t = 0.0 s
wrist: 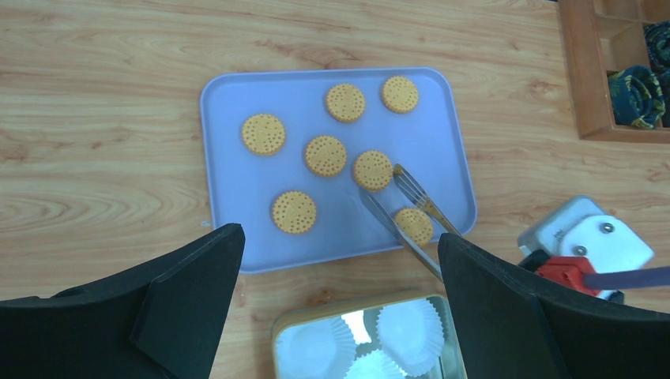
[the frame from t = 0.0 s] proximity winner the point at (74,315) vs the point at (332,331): The point at (74,315)
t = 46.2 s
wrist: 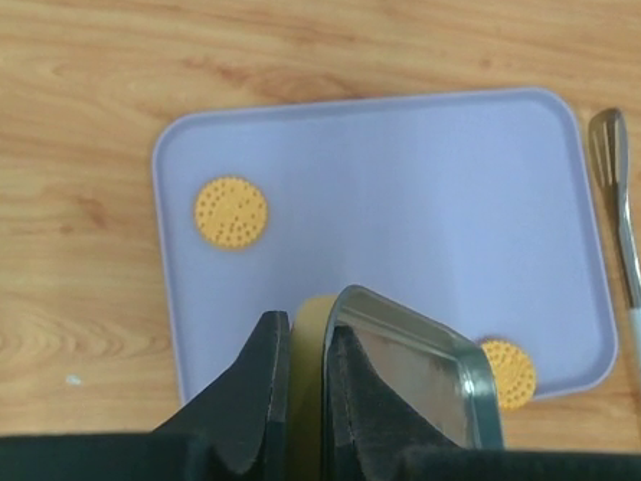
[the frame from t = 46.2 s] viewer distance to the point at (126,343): 39.1 centimeters
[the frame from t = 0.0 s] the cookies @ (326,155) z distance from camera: 39.3 centimeters
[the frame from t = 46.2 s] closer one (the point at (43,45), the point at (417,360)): The point at (417,360)
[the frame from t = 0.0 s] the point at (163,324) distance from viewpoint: 8.5 centimeters
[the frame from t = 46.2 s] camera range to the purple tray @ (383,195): 43.5 centimeters
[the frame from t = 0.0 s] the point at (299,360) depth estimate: 35.1 centimeters
